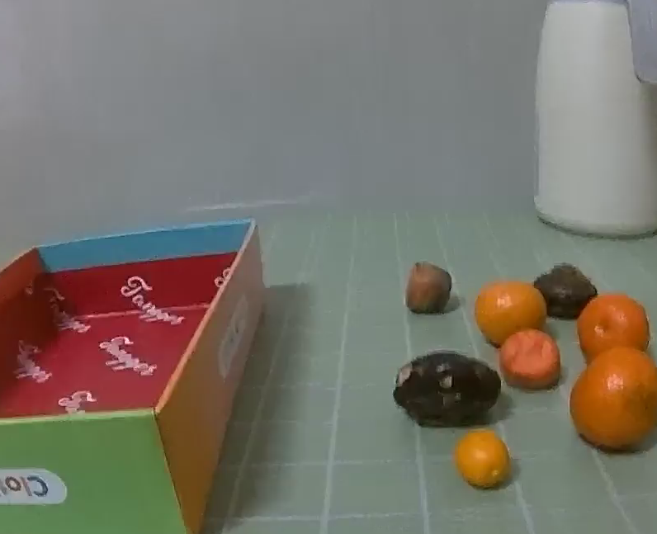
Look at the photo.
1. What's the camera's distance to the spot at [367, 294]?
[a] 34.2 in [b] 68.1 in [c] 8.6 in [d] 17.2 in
[d] 17.2 in
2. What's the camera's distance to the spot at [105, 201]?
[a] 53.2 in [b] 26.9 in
[b] 26.9 in
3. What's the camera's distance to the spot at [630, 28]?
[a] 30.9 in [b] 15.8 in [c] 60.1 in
[b] 15.8 in
